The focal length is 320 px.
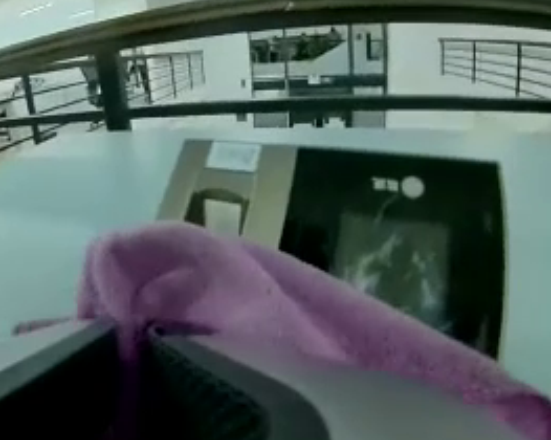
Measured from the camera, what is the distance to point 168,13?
578 mm

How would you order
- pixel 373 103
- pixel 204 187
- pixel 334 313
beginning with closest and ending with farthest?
pixel 334 313, pixel 204 187, pixel 373 103

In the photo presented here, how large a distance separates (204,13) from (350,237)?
63.6 cm

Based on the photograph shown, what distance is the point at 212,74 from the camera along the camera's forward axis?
6.841 m

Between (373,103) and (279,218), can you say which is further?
(373,103)

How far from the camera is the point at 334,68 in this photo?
292.22 inches

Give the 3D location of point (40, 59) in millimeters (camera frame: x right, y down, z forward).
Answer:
(-606, -439, 619)

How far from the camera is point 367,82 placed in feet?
24.285

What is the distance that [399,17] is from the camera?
23.80 inches

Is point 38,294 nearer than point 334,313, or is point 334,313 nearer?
point 334,313

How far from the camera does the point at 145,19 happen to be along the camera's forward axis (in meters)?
0.581

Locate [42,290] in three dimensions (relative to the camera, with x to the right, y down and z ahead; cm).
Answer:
(-16.1, 6.0, 18.8)

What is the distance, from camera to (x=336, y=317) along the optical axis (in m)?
0.132

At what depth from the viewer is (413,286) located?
13.9 cm

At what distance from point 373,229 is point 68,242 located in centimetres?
24.7

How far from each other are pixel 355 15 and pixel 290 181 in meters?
0.608

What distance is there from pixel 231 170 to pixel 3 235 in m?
0.257

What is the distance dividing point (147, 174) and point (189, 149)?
261 millimetres

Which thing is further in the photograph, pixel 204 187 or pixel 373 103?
pixel 373 103

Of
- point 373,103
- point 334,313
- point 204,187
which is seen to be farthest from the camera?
point 373,103

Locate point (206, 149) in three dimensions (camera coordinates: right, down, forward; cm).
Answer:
(-3.6, -3.8, 16.7)

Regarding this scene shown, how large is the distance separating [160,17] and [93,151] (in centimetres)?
35.4

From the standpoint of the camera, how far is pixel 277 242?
0.150m
